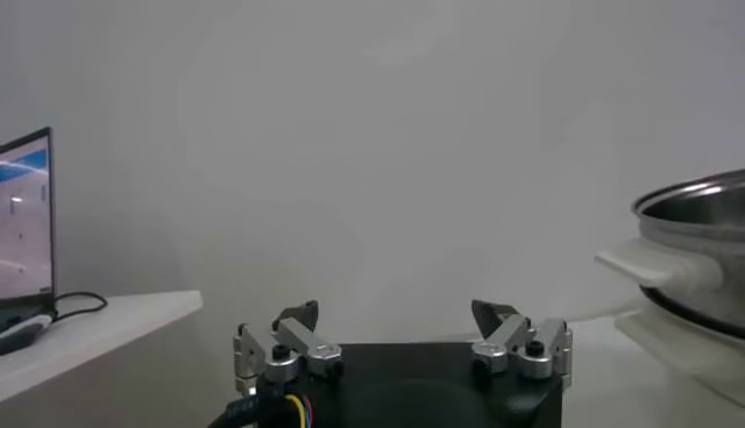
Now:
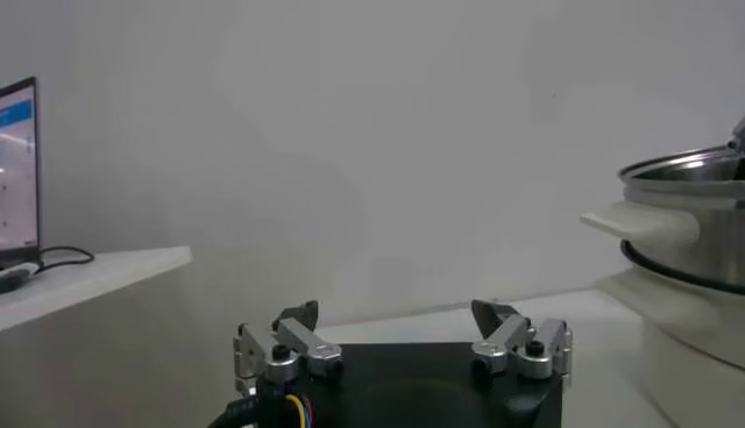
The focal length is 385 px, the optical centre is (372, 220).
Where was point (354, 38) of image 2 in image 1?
[357, 71]
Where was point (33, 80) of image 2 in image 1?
[47, 131]
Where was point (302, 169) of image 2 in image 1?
[310, 202]
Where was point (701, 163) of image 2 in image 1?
[721, 188]
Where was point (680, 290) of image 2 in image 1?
[707, 337]
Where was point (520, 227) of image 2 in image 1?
[534, 252]
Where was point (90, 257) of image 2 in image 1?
[103, 303]
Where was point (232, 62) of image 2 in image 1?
[238, 99]
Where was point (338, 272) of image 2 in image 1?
[350, 304]
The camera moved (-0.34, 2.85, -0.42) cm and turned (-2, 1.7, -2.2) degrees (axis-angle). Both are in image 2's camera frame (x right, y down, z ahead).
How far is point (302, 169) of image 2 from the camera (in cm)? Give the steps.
Same point in image 1: (310, 202)
Lens distortion: small
Corrected for the turn = (310, 202) rotated by (2, -1.7, 2.2) degrees = (299, 186)
Disparity in y = 186 - 169 = 17 px
Pixels from centre = 186 - 220 = -34 px
Depth = (focal length × move down - pixels from centre × move ahead) / disparity = (385 × 2.85 - (-34) × (-0.42)) / 17 = (1097.25 - 14.28) / 17 = 1082.97 / 17 = 63.7 cm
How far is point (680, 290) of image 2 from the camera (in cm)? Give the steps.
Same point in image 1: (707, 337)
Lens distortion: small
Corrected for the turn = (707, 337) rotated by (2, -1.7, 2.2) degrees = (680, 332)
Disparity in y = 332 - 290 = 42 px
Pixels from centre = 332 - 220 = 112 px
Depth = (focal length × move down - pixels from centre × move ahead) / disparity = (385 × 2.85 - 112 × (-0.42)) / 42 = (1097.25 - (-47.04)) / 42 = 1144.29 / 42 = 27.2 cm
